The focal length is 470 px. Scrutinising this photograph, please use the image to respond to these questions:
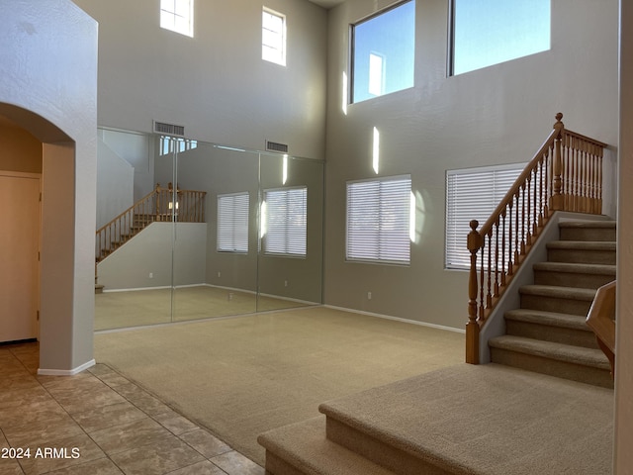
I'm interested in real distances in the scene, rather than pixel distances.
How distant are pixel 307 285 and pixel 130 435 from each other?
18.1 ft

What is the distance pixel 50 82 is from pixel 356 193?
201 inches

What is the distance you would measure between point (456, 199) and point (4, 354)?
589cm

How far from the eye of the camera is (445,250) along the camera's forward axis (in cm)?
678

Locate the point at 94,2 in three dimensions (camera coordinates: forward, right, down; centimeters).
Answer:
(610, -289, -305)

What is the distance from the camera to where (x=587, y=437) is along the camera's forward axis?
2.40 metres

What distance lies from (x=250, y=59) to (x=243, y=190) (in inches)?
84.7

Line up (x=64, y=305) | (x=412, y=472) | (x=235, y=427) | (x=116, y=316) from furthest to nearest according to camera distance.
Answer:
(x=116, y=316) → (x=64, y=305) → (x=235, y=427) → (x=412, y=472)

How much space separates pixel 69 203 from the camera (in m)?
4.39

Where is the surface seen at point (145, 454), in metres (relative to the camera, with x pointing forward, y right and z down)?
(2.84, -1.03, 1.32)

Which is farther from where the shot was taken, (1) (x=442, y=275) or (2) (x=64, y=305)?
(1) (x=442, y=275)

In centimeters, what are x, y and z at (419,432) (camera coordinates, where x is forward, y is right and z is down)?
(244, 54, 102)

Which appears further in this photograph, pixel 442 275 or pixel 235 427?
pixel 442 275

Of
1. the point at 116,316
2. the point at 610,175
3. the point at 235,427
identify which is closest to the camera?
the point at 235,427

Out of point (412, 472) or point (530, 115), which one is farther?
point (530, 115)

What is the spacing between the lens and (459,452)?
222 centimetres

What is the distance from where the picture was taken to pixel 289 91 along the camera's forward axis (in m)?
8.20

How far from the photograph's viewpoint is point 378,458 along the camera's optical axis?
253cm

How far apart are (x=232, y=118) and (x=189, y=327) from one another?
3301mm

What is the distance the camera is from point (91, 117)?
15.2 feet

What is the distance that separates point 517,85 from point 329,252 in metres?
4.15

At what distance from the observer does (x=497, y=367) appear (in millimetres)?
3732

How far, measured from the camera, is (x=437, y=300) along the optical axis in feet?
22.5
